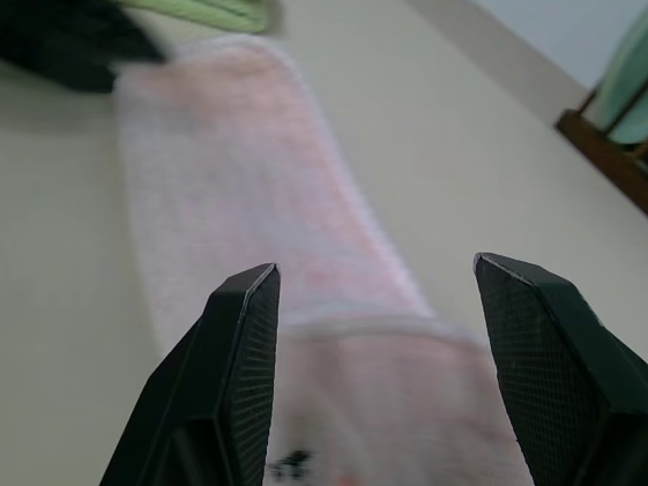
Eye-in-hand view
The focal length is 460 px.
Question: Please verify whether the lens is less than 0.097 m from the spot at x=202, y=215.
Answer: no

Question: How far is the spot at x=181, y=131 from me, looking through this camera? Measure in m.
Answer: 0.261

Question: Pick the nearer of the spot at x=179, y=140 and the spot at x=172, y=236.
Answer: spot at x=172, y=236

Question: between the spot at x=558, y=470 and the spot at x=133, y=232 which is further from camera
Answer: spot at x=133, y=232

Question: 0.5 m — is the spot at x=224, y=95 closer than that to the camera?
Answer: yes

